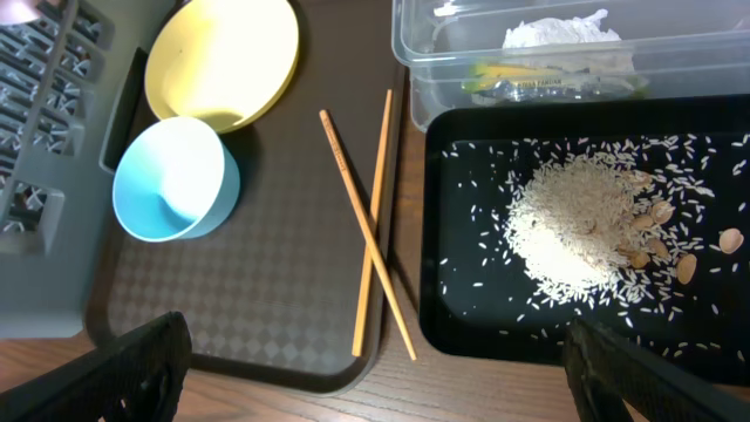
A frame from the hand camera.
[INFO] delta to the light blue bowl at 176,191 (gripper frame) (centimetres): left by 20.4 / down by 7.5 / forward by 29.0
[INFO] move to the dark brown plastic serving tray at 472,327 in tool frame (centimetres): right by 7.8 / down by 13.5 / forward by 15.9
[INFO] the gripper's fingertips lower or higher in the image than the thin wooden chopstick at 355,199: lower
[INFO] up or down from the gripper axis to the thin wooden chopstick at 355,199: down
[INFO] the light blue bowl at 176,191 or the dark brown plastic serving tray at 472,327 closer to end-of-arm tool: dark brown plastic serving tray
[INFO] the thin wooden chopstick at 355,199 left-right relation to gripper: left
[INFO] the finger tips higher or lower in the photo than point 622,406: higher
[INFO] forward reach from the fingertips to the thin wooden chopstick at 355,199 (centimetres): 23.6
